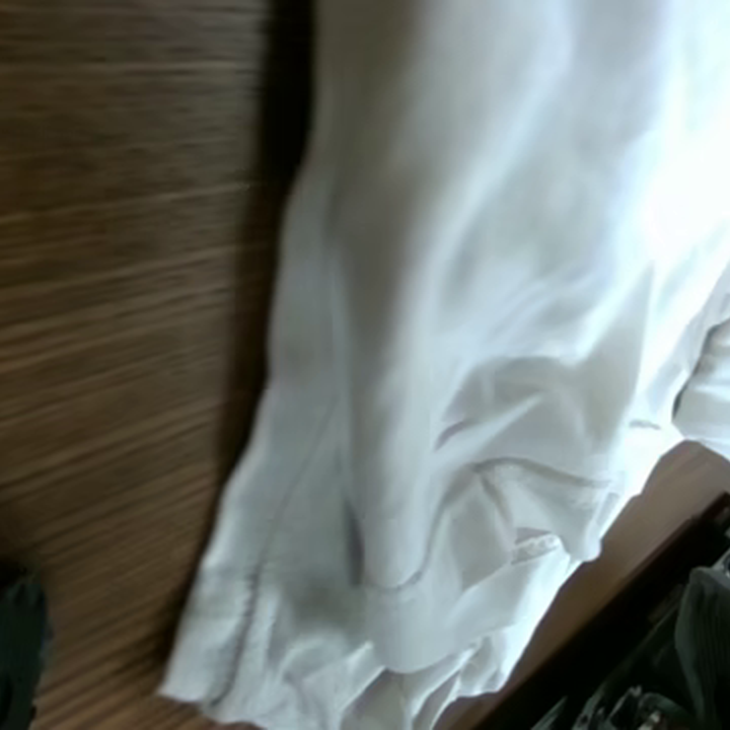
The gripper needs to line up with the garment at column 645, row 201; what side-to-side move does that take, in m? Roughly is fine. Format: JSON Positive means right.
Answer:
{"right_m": 0.05}
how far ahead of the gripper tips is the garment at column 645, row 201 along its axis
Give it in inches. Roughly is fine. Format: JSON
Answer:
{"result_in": 2}
